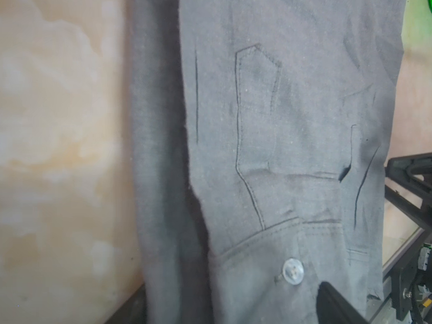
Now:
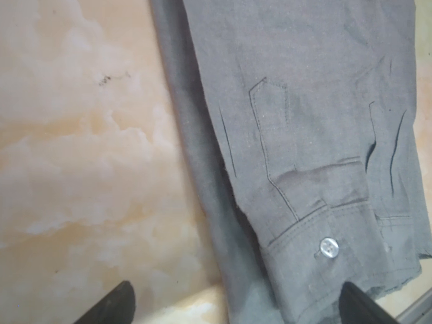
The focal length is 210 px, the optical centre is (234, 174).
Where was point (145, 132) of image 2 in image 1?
[88, 34]
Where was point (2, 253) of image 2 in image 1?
out of view
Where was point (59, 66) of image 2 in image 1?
out of view
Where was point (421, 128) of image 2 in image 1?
hidden
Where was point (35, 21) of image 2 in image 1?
out of view
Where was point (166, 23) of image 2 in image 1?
out of view
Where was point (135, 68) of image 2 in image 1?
out of view
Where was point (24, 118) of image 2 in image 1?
out of view
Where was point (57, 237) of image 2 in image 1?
out of view
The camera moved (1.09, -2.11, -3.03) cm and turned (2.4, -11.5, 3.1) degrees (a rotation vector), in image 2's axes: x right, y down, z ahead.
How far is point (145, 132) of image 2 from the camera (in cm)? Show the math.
In image 1: (88, 34)
Lens distortion: small, but non-square pixels can throw off triangulation
Estimated depth ≈ 12.4 cm
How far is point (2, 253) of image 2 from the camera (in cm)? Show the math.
In image 1: out of view, so can't triangulate
Estimated depth ≈ 9.8 cm
